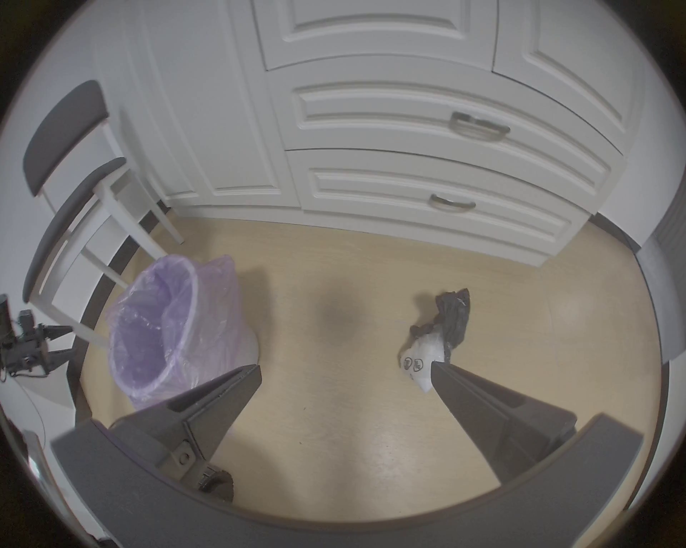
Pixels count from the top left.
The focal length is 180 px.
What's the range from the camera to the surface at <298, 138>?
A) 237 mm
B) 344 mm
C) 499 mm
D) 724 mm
B
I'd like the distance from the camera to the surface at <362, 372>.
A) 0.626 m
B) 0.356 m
B
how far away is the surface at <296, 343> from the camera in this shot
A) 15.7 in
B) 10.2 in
A
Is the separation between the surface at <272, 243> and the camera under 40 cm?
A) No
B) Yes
A
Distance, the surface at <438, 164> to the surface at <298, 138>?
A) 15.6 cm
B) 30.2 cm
B
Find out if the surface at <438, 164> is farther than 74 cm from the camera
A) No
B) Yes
A
